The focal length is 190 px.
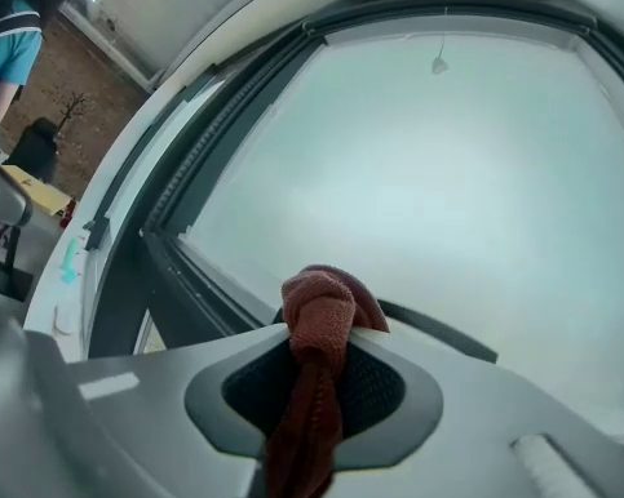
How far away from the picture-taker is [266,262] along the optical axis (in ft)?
0.848

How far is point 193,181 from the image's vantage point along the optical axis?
0.359 metres

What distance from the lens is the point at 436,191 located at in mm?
184

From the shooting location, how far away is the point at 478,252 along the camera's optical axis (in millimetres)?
148

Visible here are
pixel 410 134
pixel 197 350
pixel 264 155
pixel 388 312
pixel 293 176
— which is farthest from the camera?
pixel 264 155

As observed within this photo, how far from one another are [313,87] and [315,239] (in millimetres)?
408

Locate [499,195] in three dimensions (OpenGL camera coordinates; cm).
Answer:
(19.6, 5.2, -14.9)

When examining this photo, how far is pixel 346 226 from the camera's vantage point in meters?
0.221

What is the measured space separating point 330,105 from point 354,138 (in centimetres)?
13.4

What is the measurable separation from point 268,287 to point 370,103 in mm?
338

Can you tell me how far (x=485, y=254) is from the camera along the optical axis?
0.145 m

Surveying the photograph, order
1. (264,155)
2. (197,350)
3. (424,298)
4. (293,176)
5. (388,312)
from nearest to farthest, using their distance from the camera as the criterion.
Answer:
(197,350) < (388,312) < (424,298) < (293,176) < (264,155)

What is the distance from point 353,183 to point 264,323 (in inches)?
7.51

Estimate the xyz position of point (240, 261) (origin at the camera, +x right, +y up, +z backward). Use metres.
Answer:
(-0.106, -0.019, -0.283)

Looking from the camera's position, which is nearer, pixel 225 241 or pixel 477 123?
pixel 477 123

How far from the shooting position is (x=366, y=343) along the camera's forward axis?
8.1 cm

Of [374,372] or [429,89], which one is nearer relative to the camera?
[374,372]

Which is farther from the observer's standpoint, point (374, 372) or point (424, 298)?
point (424, 298)

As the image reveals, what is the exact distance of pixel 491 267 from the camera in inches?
5.47

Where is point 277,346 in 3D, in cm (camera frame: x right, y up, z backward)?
(-1.5, -4.2, -8.1)

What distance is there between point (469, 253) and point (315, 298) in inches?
6.21

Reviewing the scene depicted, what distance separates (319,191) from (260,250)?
11.7 cm

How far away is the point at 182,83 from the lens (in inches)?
72.46
